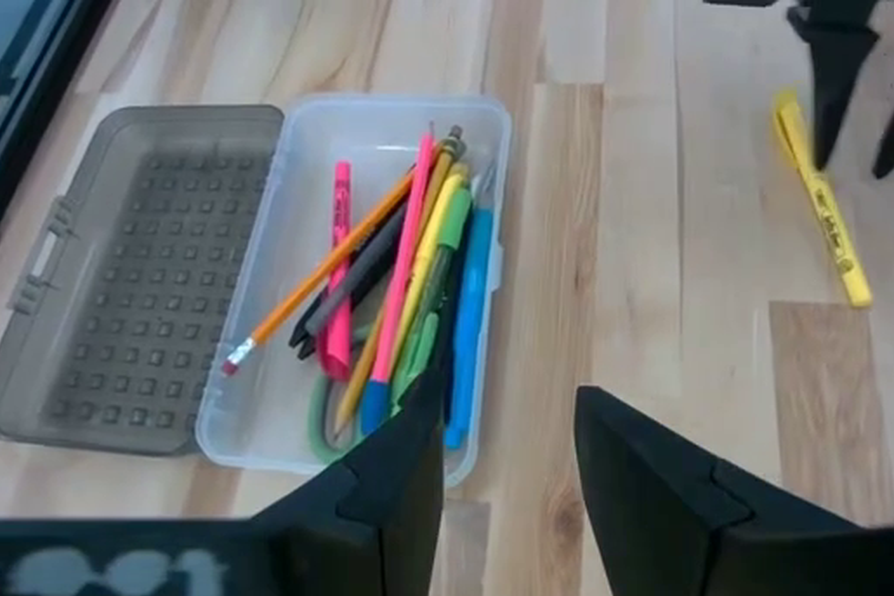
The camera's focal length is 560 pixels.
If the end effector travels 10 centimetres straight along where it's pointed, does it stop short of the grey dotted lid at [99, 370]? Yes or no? yes
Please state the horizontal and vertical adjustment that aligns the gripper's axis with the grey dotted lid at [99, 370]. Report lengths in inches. Move 8.7 inches left and 3.3 inches down.
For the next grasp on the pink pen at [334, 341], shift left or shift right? Left, I think.
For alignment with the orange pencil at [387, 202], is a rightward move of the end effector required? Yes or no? no
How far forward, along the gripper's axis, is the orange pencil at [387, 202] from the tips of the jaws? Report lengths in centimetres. Roughly 22.1 centimetres.
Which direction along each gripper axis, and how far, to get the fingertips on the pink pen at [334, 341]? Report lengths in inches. The gripper should go 3.0 inches left, 2.1 inches down and 6.6 inches forward.
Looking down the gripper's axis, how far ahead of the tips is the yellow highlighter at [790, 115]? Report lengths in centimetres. About 24.6 centimetres along the axis.
